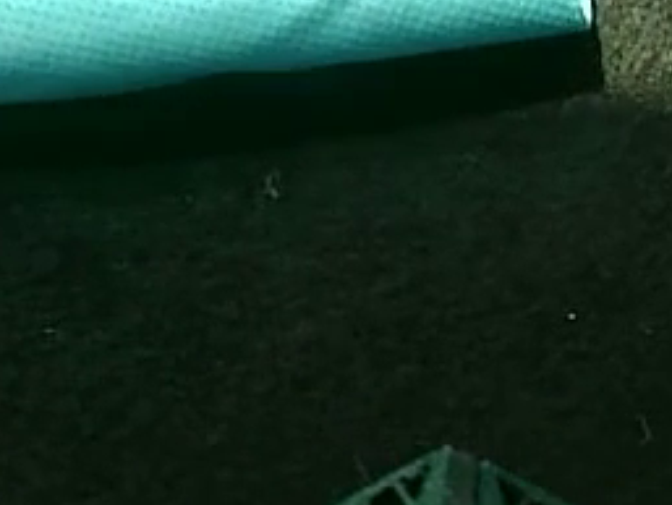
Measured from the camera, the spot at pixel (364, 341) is 19 centimetres away.
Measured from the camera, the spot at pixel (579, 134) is 19 centimetres away.
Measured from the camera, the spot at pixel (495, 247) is 19 centimetres away.
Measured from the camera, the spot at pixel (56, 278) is 19 centimetres away.
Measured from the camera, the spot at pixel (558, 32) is 19 centimetres away.
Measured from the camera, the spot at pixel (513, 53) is 19 centimetres away.
